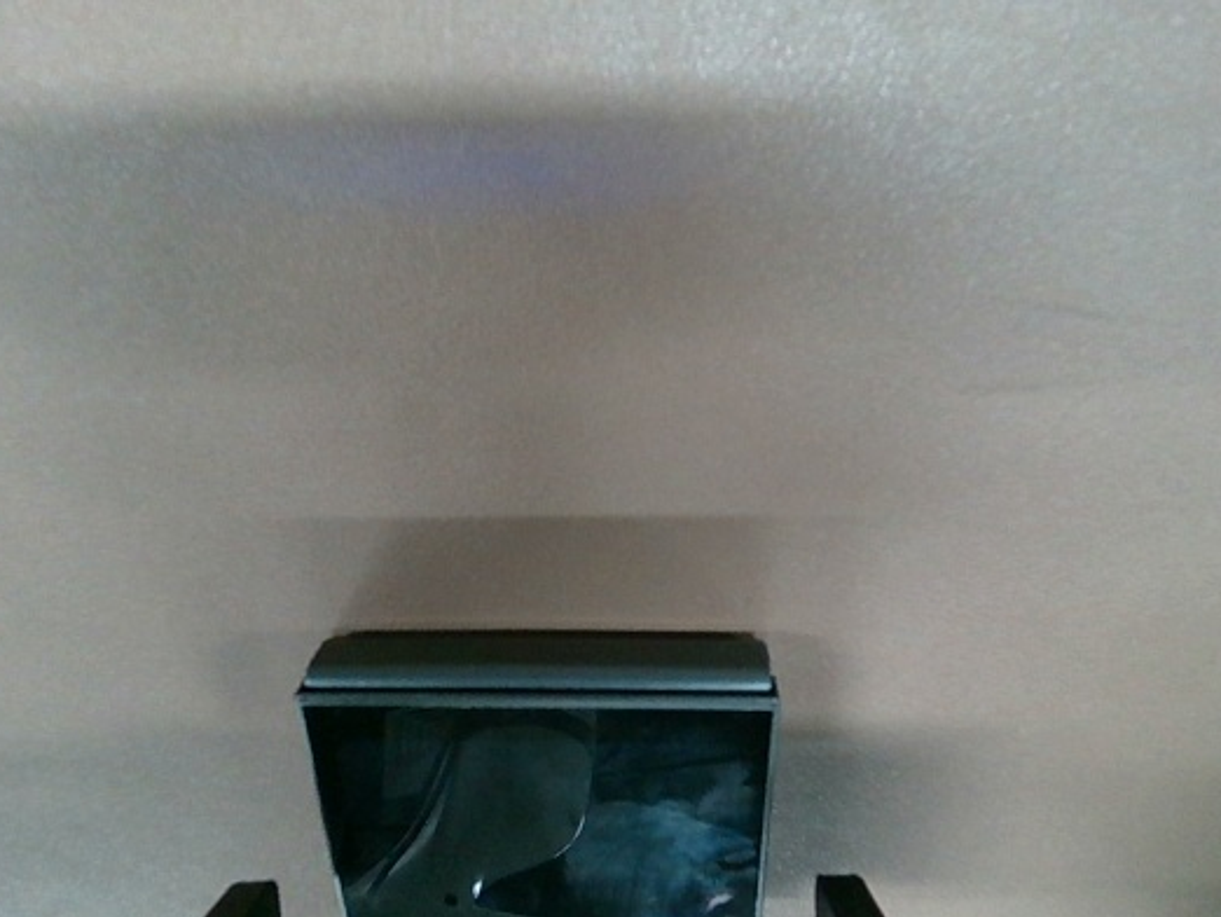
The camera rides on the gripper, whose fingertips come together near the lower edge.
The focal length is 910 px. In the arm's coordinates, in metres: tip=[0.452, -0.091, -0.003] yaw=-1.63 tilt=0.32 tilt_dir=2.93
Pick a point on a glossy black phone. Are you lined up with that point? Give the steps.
Glossy black phone: pixel (534, 843)
Going straight down, the gripper lands at: (549, 894)
Error right in the picture ≈ -0.001 m
Error up in the picture ≈ 0.021 m
Picture right, in the arm's axes = (cos(yaw), sin(yaw)) = (cos(-1.63), sin(-1.63)) = (-0.059, -0.998)
Picture up, in the arm's axes = (-sin(yaw), cos(yaw)) = (0.998, -0.059)
Move = error right * picture right + error up * picture up = -0.001 * (-0.059, -0.998) + 0.021 * (0.998, -0.059) = (0.021, 0.000) m
New position = tip + move = (0.452, -0.091) + (0.021, 0.000) = (0.473, -0.091) m
Distance to move = sqrt(0.021^2 + 0.000^2) = 0.021 m
Lined up (within 0.02 m)? 0.021 >= 0.02, so no
